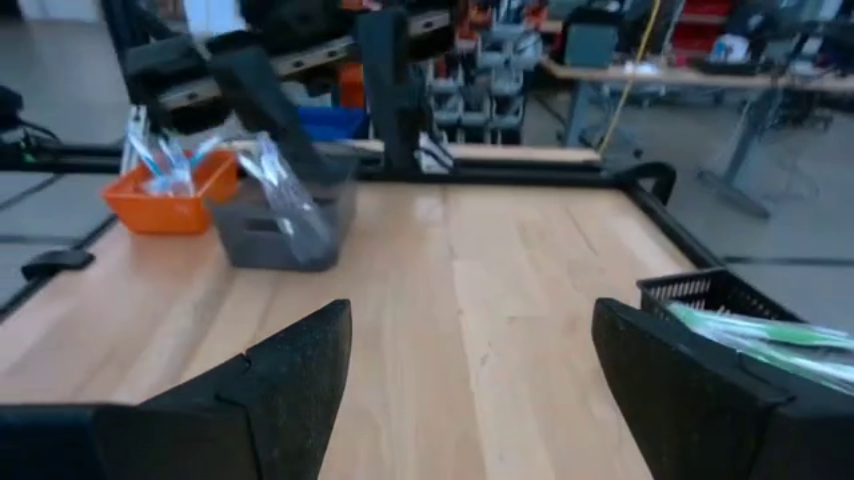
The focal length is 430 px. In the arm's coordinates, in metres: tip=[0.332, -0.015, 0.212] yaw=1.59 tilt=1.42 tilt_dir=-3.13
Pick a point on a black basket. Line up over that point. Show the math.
Black basket: pixel (694, 288)
Going straight down, the gripper lands: below the picture
Gap right in the picture ≈ 0.256 m
Gap up in the picture ≈ 0.259 m
Picture right, in the arm's axes = (cos(yaw), sin(yaw)) = (cos(1.59), sin(1.59)) = (-0.019, 1.000)
Picture up, in the arm's axes = (-sin(yaw), cos(yaw)) = (-1.000, -0.019)
Move = gap right · picture right + gap up · picture up = 0.256 · (-0.019, 1.000) + 0.259 · (-1.000, -0.019) = (-0.264, 0.251) m
Target = tip + move = (0.332, -0.015) + (-0.264, 0.251) = (0.068, 0.236) m
Length of the move = √((-0.264)² + 0.251²) = 0.364 m
Already lined up (within 0.02 m)? 0.364 ≥ 0.02, so no
